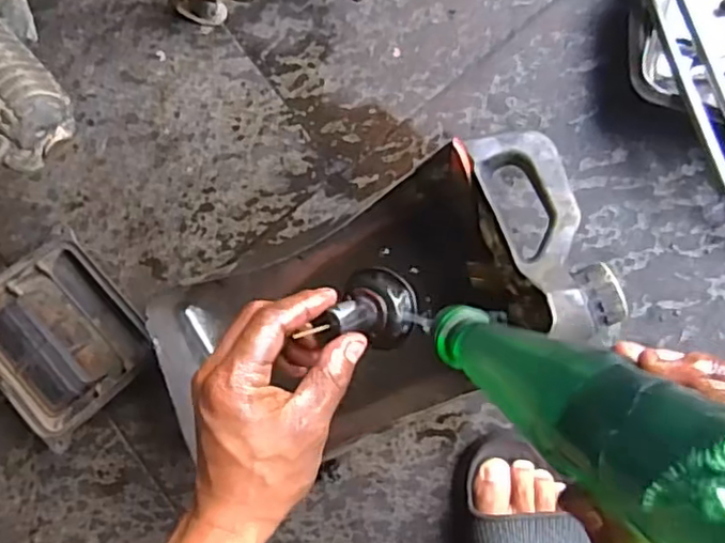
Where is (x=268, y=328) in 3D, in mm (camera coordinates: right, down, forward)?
(-50, 32, 360)

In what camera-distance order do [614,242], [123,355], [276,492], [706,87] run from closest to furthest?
[276,492] < [706,87] < [614,242] < [123,355]

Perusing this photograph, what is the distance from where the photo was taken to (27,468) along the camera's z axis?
1.991ft

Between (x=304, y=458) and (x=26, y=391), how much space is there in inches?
12.77

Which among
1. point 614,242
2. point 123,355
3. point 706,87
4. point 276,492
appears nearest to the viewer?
point 276,492

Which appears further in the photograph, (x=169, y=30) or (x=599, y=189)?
(x=169, y=30)

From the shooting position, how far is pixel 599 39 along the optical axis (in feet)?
1.758

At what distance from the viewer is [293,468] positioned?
351 millimetres

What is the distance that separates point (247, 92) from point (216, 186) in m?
0.085

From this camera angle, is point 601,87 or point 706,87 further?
point 601,87

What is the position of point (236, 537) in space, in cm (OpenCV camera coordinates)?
(-6.6, 14.1, 34.3)

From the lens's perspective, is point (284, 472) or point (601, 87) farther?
point (601, 87)

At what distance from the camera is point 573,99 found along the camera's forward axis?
53.6cm

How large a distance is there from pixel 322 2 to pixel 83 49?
0.717 ft

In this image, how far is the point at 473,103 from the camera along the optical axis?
0.552 metres

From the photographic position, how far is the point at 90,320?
1.936 feet

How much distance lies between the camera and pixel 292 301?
370mm

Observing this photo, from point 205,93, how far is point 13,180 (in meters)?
0.198

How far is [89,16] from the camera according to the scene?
61.6 centimetres

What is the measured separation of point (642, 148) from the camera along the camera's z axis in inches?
20.70

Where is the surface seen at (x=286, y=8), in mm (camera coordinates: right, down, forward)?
(-65, -222, 585)

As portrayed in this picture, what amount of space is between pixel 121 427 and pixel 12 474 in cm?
11.9

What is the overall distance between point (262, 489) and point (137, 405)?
11.32 inches
